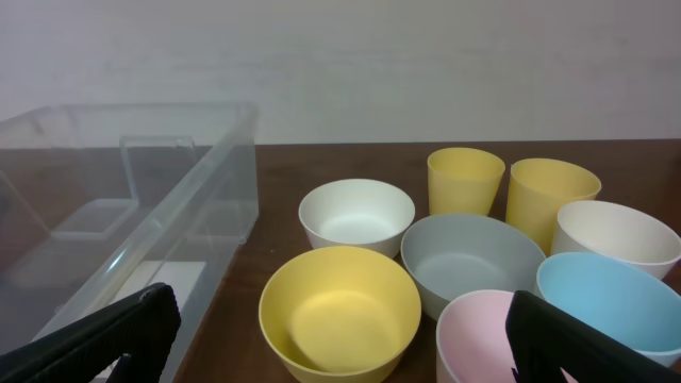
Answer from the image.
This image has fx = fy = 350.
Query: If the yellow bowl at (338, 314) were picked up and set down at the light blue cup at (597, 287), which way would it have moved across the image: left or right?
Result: right
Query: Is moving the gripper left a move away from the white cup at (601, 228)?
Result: yep
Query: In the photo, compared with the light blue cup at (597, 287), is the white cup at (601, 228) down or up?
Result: up
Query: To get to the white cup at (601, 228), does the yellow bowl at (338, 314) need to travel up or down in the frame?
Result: up
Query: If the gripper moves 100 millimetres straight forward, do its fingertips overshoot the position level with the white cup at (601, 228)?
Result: nope
